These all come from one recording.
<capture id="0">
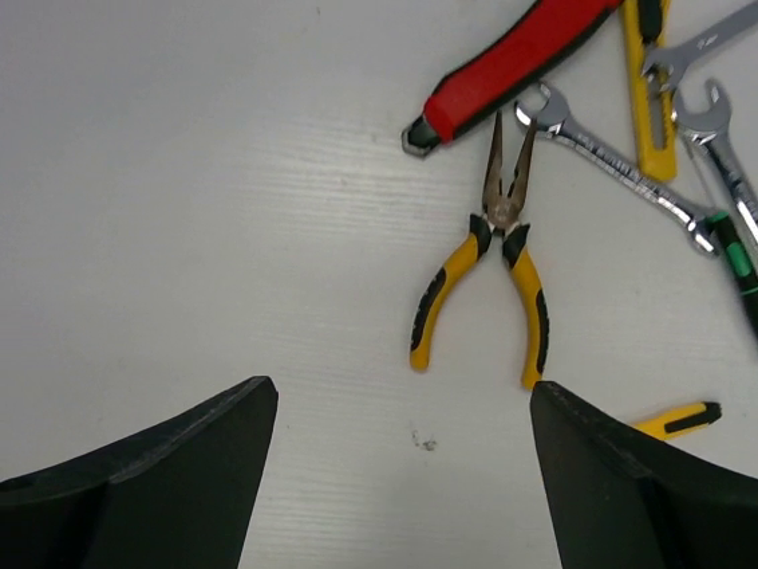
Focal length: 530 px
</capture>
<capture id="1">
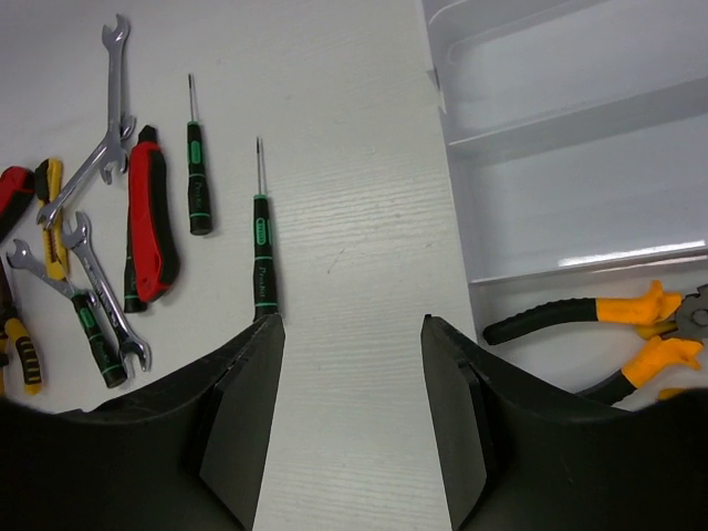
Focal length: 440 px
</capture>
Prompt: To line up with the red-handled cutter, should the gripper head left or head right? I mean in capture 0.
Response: right

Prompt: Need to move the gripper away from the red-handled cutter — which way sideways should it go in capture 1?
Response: right

